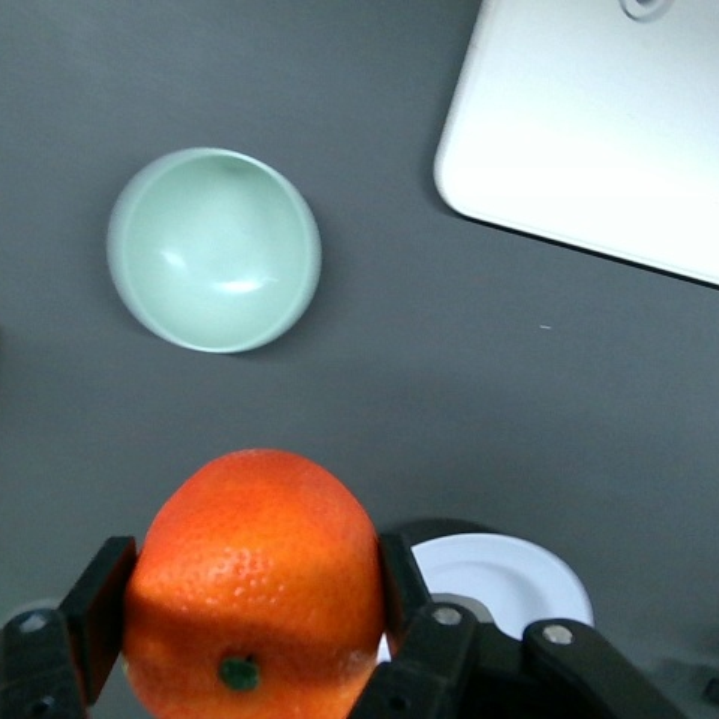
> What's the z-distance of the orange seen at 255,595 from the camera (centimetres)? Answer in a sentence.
Looking through the camera, the orange seen at 255,595 is about 12.5 cm away.
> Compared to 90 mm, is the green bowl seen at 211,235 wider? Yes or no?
Yes.
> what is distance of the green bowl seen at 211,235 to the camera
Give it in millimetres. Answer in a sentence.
In camera coordinates, the green bowl seen at 211,235 has a depth of 434 mm.
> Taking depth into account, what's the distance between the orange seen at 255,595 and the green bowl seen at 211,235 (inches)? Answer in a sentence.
The direct distance between the orange seen at 255,595 and the green bowl seen at 211,235 works out to 13.6 in.
